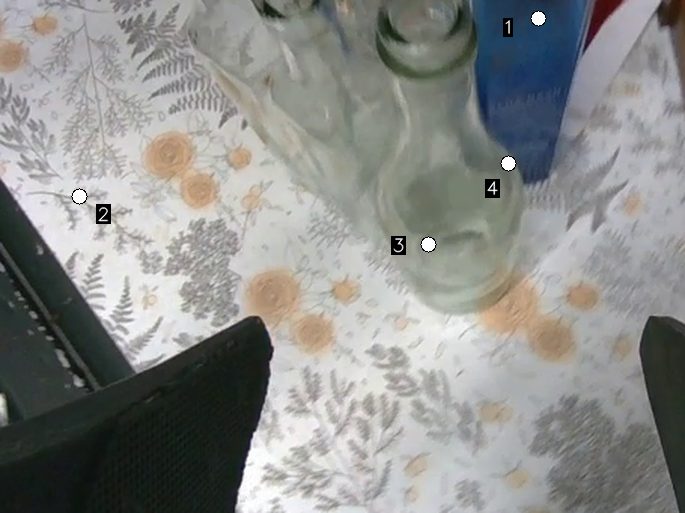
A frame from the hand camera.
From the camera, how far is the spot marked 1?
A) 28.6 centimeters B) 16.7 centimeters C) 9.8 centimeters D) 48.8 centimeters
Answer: A)
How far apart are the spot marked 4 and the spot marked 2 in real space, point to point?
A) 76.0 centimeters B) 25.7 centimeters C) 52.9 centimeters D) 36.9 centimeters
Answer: D)
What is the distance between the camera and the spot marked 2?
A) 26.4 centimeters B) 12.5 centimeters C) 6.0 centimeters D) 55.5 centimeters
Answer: D)
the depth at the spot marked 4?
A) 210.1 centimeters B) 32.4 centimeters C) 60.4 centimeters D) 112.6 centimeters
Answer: B)
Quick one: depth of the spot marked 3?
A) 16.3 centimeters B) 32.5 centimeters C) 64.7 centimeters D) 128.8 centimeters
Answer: B)
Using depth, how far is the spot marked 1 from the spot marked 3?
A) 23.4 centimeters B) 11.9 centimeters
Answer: B)
